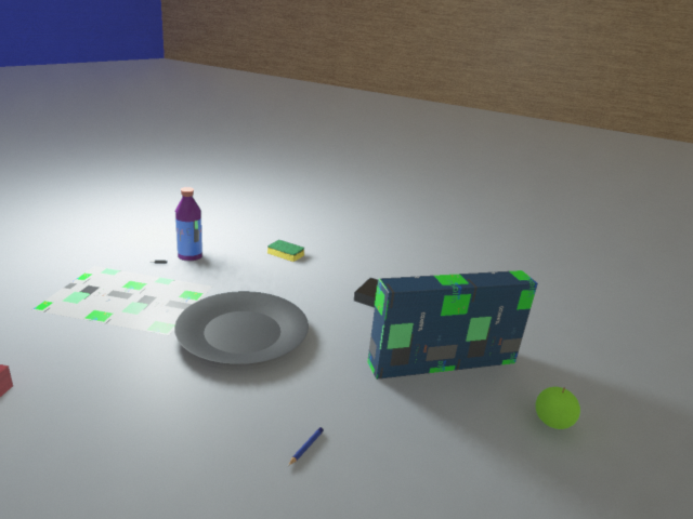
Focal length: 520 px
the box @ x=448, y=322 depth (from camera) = 0.948 meters
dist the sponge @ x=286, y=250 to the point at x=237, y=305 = 0.277 meters
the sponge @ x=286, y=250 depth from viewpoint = 1.366 meters
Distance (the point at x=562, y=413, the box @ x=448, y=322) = 0.236 meters
